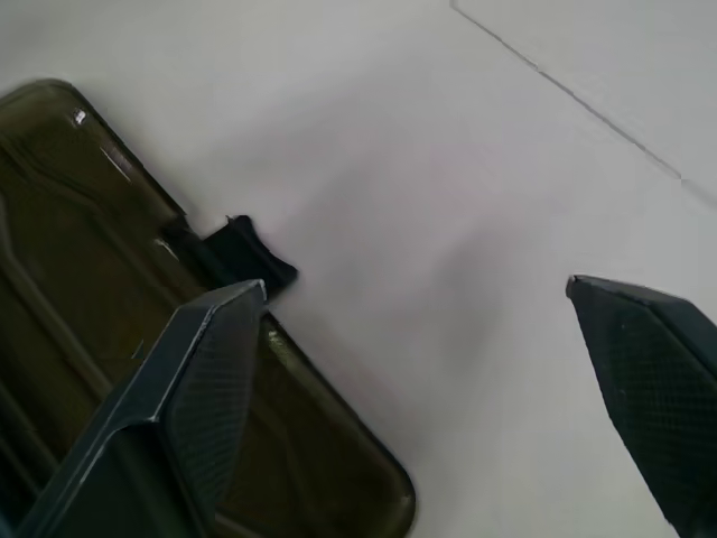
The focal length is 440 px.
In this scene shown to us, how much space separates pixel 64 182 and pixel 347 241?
0.380 feet

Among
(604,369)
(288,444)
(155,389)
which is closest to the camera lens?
(155,389)

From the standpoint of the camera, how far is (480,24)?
0.805 feet

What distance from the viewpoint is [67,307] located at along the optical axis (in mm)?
158

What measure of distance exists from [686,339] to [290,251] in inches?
5.33

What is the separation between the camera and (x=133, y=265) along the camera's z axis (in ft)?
0.542

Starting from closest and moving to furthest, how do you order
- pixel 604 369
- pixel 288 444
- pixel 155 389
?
pixel 155 389 → pixel 604 369 → pixel 288 444

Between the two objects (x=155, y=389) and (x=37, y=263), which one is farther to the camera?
(x=37, y=263)

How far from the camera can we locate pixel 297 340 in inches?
6.48

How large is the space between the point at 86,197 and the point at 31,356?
0.063 metres

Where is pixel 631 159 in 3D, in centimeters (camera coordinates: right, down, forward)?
(14.2, -5.5, 22.2)

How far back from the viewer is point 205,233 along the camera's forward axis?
0.175m

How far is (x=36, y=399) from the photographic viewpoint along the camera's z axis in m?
0.147

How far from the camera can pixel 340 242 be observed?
18.2cm

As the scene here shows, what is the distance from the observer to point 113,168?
0.587ft

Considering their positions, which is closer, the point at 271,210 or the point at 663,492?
the point at 663,492

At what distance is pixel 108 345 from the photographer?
155 millimetres

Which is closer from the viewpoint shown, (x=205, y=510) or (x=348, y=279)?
(x=205, y=510)

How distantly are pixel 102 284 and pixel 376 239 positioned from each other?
4.19 inches

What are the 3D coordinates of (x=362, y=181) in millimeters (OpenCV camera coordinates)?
(4, -38, 194)

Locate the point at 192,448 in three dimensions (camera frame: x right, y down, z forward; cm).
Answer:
(-2.3, 2.6, 6.3)

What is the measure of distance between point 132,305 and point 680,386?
0.161 metres

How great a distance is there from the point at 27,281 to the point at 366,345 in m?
0.126
